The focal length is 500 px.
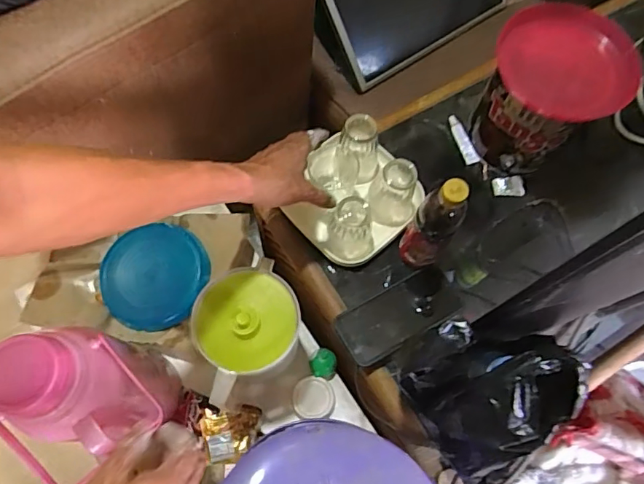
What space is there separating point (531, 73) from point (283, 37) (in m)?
0.383

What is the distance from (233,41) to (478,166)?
0.410 meters

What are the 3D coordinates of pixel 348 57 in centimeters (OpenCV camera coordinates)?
(5.4, -37.8, 102.7)

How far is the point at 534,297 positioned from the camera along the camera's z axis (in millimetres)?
394

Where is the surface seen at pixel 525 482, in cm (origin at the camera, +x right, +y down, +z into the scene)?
(30.4, 35.8, 74.8)

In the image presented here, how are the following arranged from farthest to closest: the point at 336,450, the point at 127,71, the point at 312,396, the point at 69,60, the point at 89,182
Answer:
the point at 312,396
the point at 127,71
the point at 69,60
the point at 336,450
the point at 89,182

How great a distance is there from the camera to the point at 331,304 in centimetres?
68.7

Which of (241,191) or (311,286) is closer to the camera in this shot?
(241,191)

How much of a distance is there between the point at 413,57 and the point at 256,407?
2.424 feet

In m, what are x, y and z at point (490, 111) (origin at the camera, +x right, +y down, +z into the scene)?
(0.237, -0.182, 0.703)

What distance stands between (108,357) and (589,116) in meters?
0.633

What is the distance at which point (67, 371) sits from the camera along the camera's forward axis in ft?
1.604

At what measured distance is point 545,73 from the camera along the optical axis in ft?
2.123

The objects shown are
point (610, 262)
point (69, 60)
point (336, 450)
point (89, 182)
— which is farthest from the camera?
point (69, 60)

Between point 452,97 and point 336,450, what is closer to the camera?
point 336,450

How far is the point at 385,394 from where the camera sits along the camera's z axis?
25.71 inches

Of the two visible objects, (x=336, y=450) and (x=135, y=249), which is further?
(x=135, y=249)

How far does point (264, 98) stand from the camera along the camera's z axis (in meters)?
0.913

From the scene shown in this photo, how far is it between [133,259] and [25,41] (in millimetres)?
353

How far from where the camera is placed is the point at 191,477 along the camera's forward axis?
439 millimetres

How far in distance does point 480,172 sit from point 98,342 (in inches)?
22.76

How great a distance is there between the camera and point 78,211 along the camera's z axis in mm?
376

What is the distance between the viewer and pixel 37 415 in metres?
0.481
